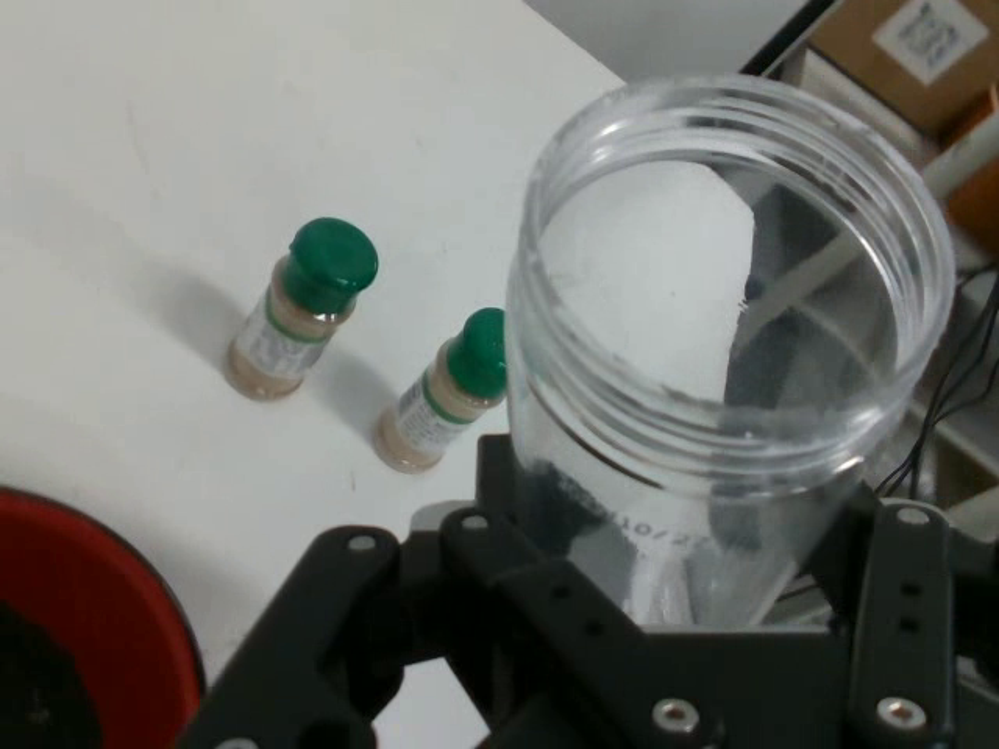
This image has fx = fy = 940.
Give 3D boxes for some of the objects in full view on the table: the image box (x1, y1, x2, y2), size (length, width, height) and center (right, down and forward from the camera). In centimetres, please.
1. green-capped spice bottle: [228, 218, 378, 399], [3.5, 3.3, 10.1], [-9.3, -2.5, 42.2] cm
2. green-capped spice bottle: [375, 307, 506, 473], [3.7, 2.2, 10.2], [-3.0, 1.3, 44.0] cm

